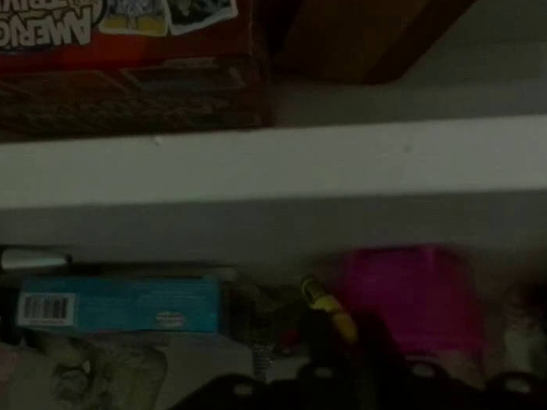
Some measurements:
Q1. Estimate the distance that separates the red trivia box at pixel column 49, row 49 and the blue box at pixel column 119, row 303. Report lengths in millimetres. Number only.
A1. 190

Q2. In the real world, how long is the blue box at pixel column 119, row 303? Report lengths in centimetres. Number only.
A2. 8.7

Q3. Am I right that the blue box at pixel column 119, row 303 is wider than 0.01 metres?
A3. Yes.

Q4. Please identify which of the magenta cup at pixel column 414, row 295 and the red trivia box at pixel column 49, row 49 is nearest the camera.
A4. magenta cup

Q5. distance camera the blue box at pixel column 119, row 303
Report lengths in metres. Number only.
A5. 0.235

